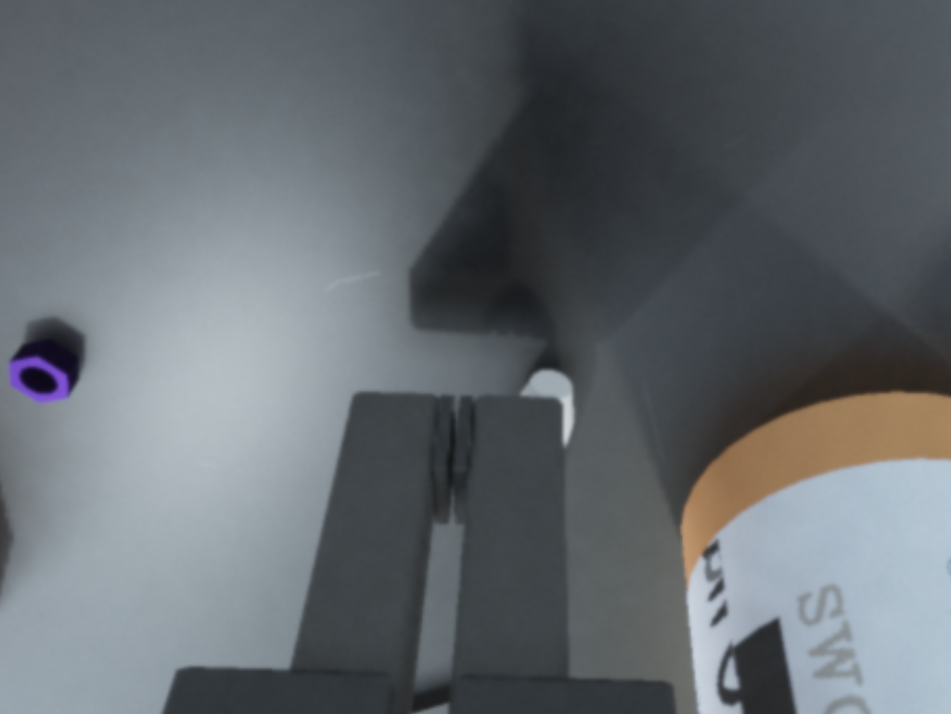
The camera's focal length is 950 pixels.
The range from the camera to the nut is 16.6 cm.
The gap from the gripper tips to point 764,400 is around 5.3 cm.
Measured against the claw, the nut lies left.
